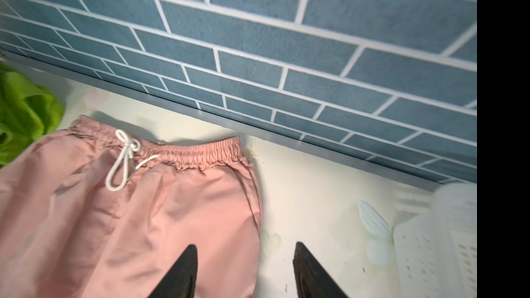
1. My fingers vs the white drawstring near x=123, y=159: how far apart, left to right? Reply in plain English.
Just about 20.1 cm left.
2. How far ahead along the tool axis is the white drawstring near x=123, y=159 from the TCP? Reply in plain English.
I'd say 19.5 cm.
